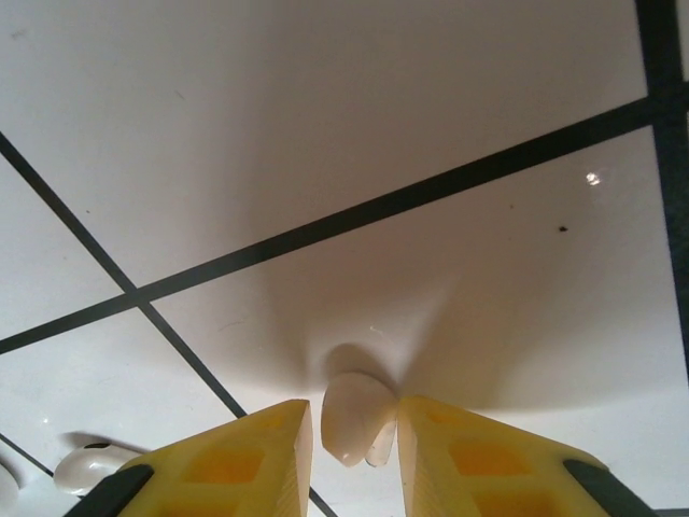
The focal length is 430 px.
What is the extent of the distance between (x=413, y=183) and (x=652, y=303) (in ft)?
0.15

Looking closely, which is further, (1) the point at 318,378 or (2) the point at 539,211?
(1) the point at 318,378

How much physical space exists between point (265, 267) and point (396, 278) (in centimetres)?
2.5

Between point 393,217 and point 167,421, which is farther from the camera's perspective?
point 167,421

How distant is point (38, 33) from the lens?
6.4 centimetres

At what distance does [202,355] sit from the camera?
0.10 metres

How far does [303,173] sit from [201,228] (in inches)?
0.93

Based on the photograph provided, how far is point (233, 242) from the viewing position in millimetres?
79

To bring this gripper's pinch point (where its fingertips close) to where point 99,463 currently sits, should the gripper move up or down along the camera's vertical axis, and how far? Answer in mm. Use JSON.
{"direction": "down", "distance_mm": 28}

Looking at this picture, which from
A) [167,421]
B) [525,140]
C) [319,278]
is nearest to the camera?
[525,140]

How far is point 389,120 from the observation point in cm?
6.1

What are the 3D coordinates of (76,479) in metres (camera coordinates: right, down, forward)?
(-0.083, 0.067, 0.130)

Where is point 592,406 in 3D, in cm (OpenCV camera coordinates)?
(5.1, 2.9, 8.6)

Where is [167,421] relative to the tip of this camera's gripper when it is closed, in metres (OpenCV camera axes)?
(-0.052, 0.010, 0.026)

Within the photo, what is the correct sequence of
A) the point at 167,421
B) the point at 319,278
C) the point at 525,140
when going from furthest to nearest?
the point at 167,421 → the point at 319,278 → the point at 525,140

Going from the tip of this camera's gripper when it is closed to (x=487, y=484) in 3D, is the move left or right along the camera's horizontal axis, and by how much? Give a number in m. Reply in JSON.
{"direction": "right", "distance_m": 0.017}

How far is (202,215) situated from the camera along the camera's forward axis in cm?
7.7

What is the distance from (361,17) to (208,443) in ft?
0.23

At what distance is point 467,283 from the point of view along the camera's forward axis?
0.245 ft

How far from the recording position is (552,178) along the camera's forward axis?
0.06m

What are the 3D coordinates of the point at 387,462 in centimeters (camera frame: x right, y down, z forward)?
(1.1, 5.2, 11.0)

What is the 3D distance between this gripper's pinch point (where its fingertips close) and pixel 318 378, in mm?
12

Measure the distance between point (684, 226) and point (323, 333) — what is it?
0.209 ft

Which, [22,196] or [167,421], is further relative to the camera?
[167,421]

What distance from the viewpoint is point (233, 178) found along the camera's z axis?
0.235 feet

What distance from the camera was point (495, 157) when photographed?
6.2 centimetres

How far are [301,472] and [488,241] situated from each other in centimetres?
5.4
